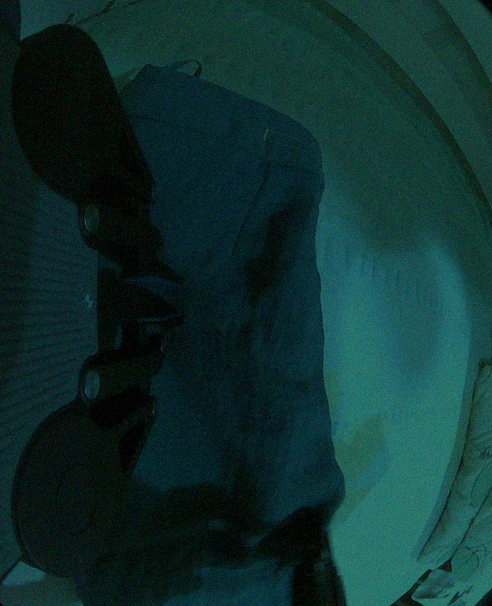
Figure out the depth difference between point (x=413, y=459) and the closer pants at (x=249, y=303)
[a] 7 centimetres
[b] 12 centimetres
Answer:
b
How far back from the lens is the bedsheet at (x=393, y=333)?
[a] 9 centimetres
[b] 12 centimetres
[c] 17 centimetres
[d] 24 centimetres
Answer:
d
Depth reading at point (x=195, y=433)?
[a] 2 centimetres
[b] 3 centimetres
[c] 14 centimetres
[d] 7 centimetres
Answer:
c
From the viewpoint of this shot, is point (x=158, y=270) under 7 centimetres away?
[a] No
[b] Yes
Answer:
a
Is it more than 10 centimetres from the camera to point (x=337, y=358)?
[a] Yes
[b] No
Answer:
a
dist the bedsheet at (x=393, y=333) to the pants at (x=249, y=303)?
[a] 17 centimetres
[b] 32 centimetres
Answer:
a
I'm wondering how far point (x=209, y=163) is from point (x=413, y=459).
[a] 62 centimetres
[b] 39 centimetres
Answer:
b
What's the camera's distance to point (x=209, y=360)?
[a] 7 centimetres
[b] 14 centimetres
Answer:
b
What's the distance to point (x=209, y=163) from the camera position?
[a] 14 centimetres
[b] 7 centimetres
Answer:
a
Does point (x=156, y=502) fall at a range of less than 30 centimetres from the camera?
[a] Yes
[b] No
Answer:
a
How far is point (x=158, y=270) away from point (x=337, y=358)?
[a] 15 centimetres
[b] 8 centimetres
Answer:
a
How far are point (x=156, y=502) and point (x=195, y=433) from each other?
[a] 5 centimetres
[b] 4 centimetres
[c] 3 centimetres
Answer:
a
